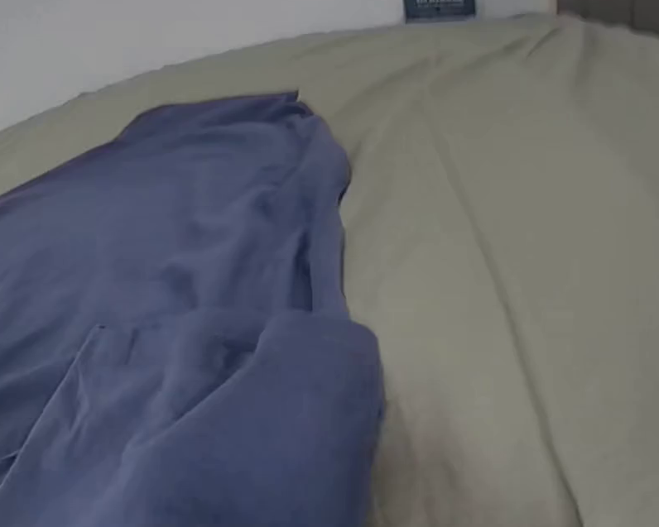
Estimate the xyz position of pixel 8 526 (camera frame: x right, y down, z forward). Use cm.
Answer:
(-14.5, 11.0, 15.3)

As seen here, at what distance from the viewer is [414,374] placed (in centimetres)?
22.3

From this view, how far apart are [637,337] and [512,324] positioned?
7.3 centimetres

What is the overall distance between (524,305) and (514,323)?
0.016 m

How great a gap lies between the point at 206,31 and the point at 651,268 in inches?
42.70

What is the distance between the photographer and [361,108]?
19.52 inches

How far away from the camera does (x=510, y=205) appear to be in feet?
1.061

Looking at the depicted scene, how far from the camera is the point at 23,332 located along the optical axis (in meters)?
0.287

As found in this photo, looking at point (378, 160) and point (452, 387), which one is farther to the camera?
point (378, 160)

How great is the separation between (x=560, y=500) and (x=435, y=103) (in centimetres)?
41.8

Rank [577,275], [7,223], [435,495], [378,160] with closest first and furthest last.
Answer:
1. [435,495]
2. [577,275]
3. [378,160]
4. [7,223]

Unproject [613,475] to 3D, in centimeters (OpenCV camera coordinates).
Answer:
(12.5, 8.5, 16.5)

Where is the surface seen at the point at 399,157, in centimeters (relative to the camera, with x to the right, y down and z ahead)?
(5.9, -9.1, 39.6)

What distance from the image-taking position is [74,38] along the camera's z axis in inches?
39.14

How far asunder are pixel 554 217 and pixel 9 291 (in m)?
0.425

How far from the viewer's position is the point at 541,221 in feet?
1.002

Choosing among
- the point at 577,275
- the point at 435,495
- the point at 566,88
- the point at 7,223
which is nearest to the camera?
the point at 435,495

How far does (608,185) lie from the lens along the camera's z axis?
33.3 centimetres

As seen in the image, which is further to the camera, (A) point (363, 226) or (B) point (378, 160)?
(B) point (378, 160)

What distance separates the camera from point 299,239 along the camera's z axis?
308 millimetres

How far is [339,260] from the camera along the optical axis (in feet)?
0.962

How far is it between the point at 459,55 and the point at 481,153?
0.321m

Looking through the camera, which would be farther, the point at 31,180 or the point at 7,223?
the point at 31,180
